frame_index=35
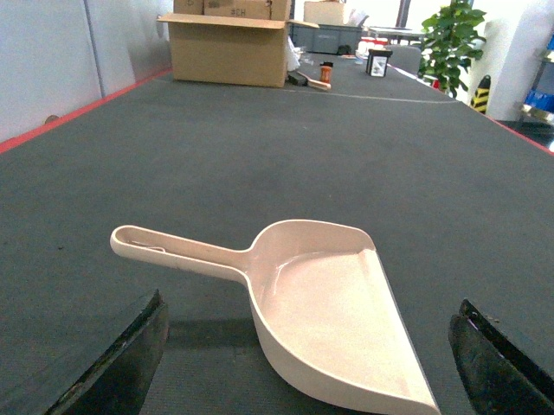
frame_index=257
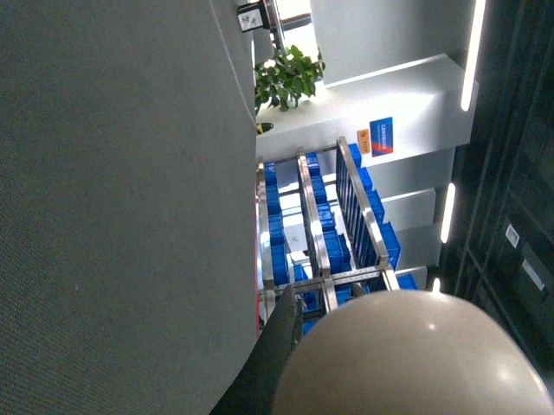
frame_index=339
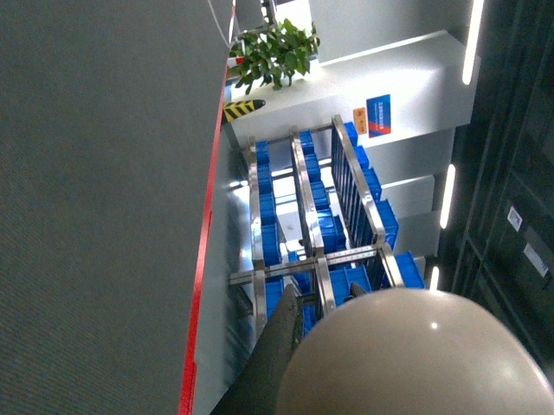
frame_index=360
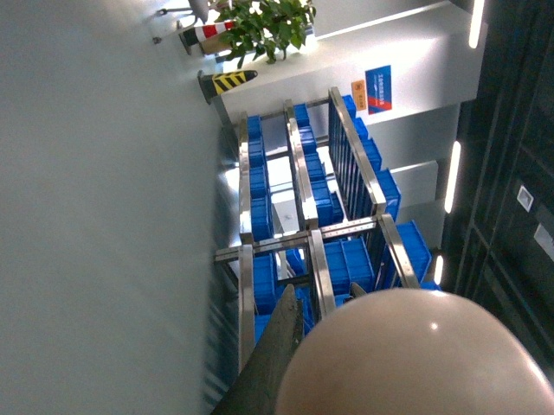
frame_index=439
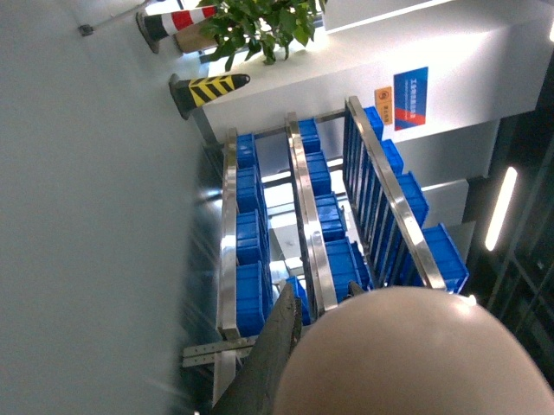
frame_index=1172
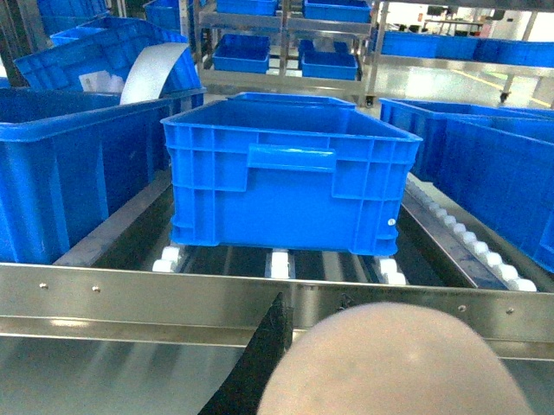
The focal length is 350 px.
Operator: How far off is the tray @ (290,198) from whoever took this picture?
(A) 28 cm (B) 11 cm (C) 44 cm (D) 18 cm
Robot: (C) 44 cm
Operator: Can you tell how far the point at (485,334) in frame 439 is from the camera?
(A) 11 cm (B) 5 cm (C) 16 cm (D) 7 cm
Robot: (D) 7 cm
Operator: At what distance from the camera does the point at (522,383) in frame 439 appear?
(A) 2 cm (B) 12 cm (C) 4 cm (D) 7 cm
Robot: (D) 7 cm
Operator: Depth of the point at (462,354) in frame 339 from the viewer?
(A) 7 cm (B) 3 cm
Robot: (A) 7 cm
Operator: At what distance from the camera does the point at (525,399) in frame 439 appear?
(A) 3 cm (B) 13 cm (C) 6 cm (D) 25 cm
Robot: (C) 6 cm
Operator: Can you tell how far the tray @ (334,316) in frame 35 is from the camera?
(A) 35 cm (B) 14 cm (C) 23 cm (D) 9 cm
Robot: (A) 35 cm
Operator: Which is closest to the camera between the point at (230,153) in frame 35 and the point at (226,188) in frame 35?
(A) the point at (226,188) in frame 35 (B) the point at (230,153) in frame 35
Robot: (A) the point at (226,188) in frame 35
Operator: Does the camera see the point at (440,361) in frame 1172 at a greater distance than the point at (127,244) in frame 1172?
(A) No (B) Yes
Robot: (A) No
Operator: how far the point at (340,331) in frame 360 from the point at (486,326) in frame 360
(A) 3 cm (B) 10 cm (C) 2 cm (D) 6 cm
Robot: (A) 3 cm
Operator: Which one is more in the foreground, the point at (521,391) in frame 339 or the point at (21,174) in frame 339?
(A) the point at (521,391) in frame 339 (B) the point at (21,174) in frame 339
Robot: (A) the point at (521,391) in frame 339
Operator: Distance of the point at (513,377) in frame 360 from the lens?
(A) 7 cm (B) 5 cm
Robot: (A) 7 cm
